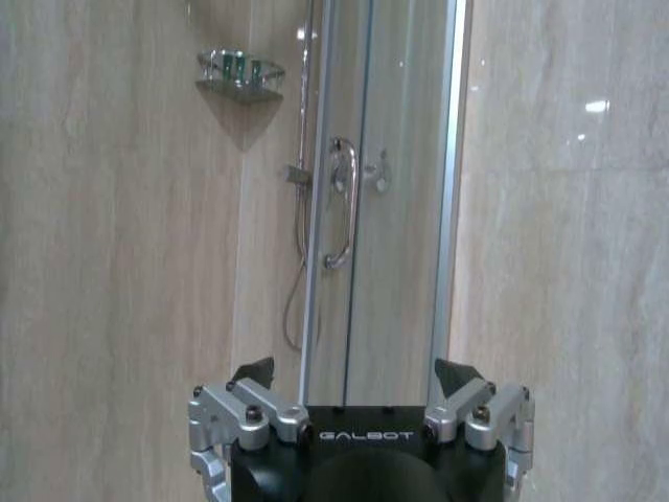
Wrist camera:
distance from camera to point (569,412)?
64.8 centimeters

distance from camera to point (202,329)?
119.7 centimeters

distance from camera to point (282,305)?
112.6 centimeters

distance from camera to point (30,273)?
83.6 centimeters

distance from camera to point (341,25)?
48.1 centimeters

